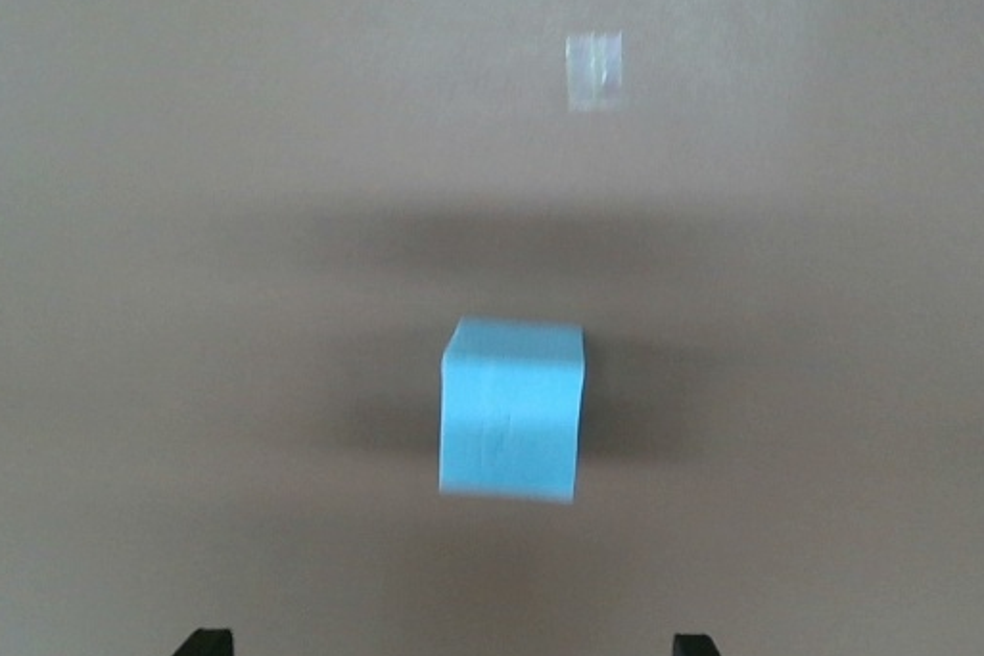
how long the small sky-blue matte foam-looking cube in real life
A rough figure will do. close to 0.08 meters
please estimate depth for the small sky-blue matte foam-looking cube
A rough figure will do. The small sky-blue matte foam-looking cube sits about 0.31 meters away.
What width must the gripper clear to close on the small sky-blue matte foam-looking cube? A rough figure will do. Probably around 0.06 meters.
